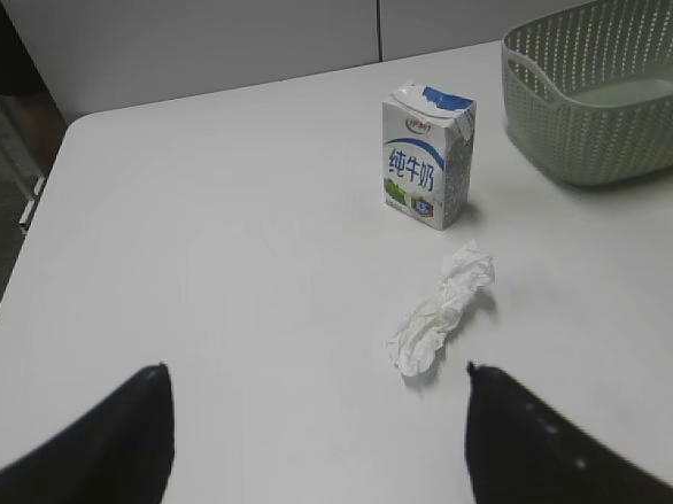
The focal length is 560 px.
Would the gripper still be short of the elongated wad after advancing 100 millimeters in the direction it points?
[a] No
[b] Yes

b

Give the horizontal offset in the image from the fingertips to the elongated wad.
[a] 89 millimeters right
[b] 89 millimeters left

a

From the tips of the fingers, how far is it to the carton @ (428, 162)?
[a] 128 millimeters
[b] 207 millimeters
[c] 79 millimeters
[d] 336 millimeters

d

